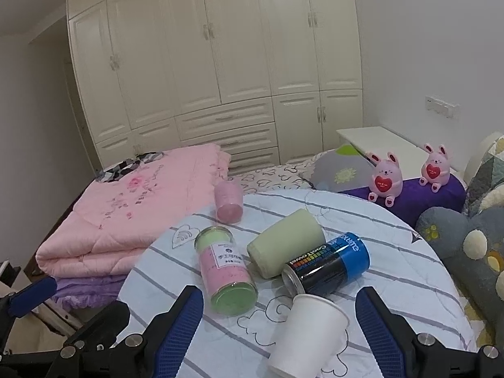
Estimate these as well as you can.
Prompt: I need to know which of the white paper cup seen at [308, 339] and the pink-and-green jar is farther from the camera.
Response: pink-and-green jar

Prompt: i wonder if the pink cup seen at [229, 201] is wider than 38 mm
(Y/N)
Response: Y

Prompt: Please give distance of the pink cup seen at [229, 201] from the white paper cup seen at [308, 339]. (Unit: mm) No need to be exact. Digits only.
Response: 321

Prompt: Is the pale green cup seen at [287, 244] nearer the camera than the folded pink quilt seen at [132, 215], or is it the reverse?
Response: pale green cup

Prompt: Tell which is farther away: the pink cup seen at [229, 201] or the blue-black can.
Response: pink cup

